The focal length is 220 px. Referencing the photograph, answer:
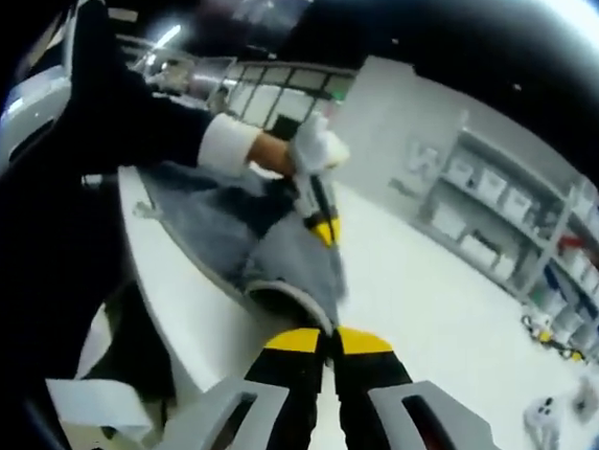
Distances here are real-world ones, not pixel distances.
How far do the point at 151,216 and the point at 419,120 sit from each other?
120.27 inches

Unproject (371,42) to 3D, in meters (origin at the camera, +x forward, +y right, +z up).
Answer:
(2.230, 0.931, 2.607)

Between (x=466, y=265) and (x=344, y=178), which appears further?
(x=344, y=178)

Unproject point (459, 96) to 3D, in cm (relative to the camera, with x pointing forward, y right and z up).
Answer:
(198.9, 204.6, 172.3)

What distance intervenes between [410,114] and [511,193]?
1.670 m

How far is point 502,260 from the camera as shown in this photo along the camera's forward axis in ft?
5.322

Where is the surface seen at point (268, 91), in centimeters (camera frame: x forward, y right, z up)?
(437.5, -78.5, 302.2)

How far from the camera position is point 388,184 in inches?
106.56

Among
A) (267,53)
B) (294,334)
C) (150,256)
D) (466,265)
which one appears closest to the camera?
(294,334)

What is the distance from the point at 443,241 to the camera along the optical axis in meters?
1.944

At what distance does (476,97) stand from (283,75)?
12.691 feet

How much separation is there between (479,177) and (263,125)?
420.5 cm

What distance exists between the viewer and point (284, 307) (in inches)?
8.35

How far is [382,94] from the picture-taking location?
2.506 m

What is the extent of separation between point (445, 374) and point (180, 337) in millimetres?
283

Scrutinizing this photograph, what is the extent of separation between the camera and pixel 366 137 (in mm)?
2722

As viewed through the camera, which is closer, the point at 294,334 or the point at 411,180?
the point at 294,334

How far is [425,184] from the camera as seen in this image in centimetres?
242.7

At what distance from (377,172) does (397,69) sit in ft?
5.178

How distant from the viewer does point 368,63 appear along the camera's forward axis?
2.520 m

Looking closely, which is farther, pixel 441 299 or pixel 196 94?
pixel 196 94

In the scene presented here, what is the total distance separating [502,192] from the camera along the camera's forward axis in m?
1.433

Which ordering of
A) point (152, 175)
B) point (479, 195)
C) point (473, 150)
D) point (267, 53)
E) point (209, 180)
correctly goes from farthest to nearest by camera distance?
point (473, 150)
point (479, 195)
point (267, 53)
point (209, 180)
point (152, 175)
